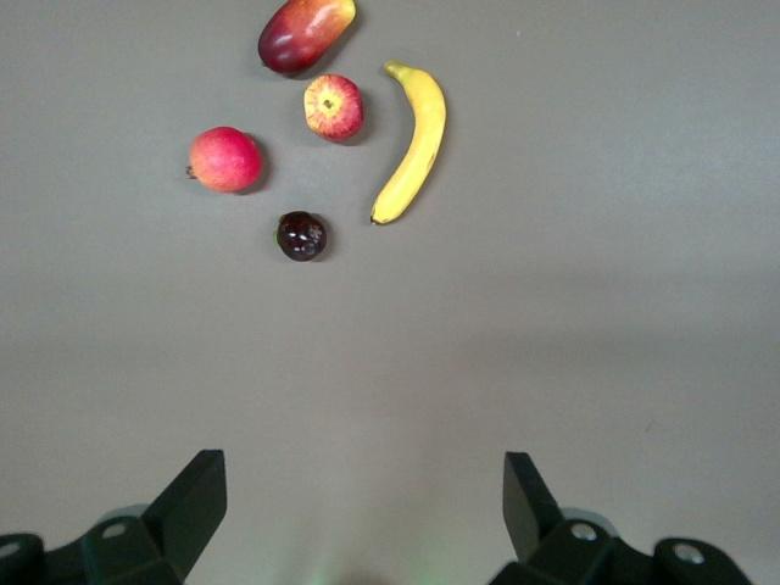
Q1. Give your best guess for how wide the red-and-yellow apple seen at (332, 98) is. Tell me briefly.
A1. The physical width of the red-and-yellow apple seen at (332, 98) comes out to 6.3 centimetres.

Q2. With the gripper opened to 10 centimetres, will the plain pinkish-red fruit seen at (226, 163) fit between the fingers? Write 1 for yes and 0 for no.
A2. 1

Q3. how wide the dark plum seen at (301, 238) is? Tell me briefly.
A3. In reality, the dark plum seen at (301, 238) is 6.1 centimetres wide.

